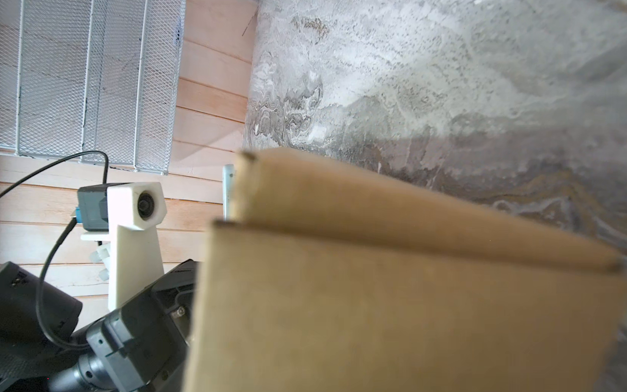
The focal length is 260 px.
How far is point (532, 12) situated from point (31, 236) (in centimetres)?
70.8

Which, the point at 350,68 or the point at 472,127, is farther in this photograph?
the point at 350,68

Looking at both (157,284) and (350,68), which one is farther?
(350,68)

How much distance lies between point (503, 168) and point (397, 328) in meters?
0.087

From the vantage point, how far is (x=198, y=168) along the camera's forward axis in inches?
22.31

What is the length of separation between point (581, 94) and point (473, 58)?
0.046 m

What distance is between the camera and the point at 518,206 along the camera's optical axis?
0.098 meters

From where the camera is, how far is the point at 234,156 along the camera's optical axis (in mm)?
599

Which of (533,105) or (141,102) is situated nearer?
(533,105)

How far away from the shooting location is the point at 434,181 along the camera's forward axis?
132 millimetres

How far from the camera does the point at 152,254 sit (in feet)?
0.590

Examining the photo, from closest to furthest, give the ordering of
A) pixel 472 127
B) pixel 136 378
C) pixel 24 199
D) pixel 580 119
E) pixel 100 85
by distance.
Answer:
pixel 580 119 < pixel 472 127 < pixel 136 378 < pixel 100 85 < pixel 24 199

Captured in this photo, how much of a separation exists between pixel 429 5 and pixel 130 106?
0.479 m

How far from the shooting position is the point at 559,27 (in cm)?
9.3

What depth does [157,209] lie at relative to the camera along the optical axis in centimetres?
18.1

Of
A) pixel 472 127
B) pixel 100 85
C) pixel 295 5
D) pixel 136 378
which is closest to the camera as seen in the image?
pixel 472 127

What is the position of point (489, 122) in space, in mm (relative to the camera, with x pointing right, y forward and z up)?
(76, 111, 29)

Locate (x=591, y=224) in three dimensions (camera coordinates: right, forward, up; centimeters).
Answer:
(8.8, 8.1, -0.8)

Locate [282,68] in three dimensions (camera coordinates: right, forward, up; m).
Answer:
(-0.044, 0.362, 0.167)

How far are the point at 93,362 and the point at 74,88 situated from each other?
417 mm

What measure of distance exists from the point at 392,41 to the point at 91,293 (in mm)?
677

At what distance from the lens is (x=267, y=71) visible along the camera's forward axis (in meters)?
0.435

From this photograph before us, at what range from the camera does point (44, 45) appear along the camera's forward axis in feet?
1.234
